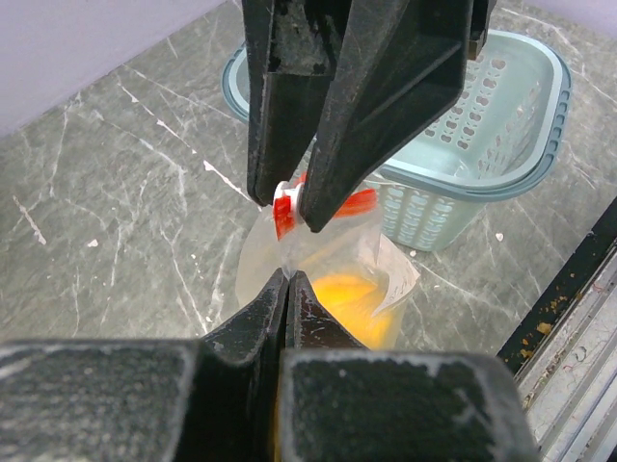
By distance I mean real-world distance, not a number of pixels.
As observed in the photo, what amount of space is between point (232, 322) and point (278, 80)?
7.9 cm

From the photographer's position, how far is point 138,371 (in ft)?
0.108

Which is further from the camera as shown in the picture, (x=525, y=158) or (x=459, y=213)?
(x=459, y=213)

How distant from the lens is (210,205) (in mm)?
492

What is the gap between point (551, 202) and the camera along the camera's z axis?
1.524ft

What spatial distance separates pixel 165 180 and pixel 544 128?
1.445ft

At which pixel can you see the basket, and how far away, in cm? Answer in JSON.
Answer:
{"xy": [487, 125], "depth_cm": 43.3}

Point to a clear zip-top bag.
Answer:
(253,261)

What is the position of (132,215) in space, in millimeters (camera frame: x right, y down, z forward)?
(-229, -24, 492)

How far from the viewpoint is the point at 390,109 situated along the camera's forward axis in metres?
0.134

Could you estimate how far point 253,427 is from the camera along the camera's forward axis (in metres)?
0.060

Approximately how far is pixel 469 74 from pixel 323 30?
1.124ft

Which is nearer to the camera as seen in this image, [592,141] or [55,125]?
[592,141]

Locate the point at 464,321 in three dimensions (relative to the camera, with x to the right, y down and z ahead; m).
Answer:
(0.169, 0.095, 0.404)

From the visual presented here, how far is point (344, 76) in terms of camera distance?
0.108 metres

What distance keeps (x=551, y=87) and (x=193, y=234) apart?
1.326 ft

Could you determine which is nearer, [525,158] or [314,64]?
[314,64]

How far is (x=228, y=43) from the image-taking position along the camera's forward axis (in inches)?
25.24

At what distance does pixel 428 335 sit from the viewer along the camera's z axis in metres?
0.400
